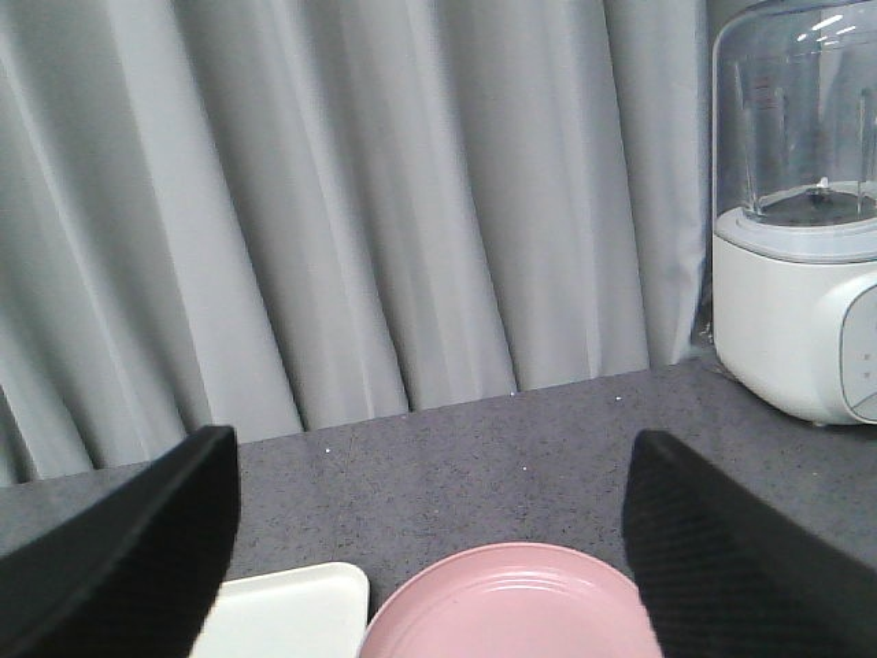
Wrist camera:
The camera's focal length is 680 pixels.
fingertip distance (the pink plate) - 411 millimetres
